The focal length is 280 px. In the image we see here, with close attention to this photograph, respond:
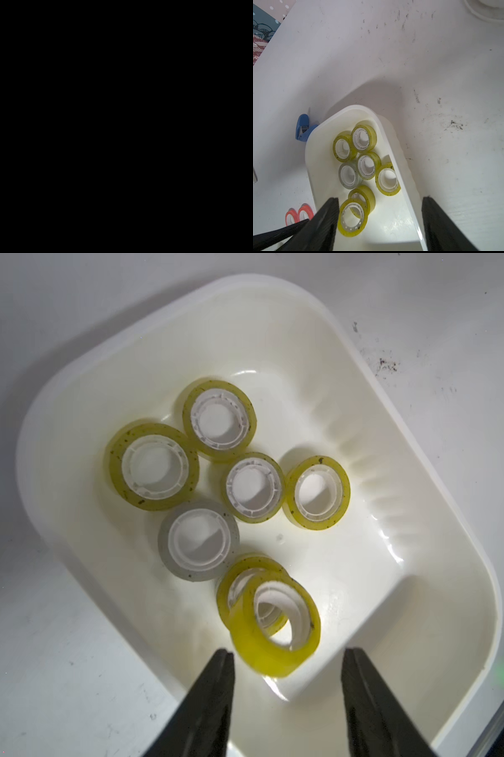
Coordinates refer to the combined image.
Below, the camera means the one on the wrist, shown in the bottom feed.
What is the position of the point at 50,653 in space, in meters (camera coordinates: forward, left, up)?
(0.182, 0.113, -0.080)

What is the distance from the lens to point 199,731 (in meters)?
0.066

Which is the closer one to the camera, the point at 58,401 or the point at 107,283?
the point at 58,401

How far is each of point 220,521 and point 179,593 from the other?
0.172ft

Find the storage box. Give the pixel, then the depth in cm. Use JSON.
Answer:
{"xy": [394, 602], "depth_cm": 20.6}

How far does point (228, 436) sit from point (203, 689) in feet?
0.451

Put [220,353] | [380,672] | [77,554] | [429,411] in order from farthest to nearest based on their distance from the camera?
[429,411], [380,672], [220,353], [77,554]

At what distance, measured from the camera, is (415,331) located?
0.224m

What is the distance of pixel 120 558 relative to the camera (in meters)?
0.188

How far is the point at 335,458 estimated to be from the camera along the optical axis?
0.199 m

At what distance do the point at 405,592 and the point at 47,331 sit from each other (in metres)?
0.291

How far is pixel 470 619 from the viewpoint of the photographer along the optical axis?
16.0cm

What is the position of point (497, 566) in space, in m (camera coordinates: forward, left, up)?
(0.226, -0.220, -0.052)

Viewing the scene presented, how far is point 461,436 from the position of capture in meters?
0.226

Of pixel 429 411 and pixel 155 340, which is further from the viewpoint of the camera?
pixel 429 411

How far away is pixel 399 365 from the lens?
0.220 m

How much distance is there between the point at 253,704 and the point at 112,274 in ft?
0.895

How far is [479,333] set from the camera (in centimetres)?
23.3
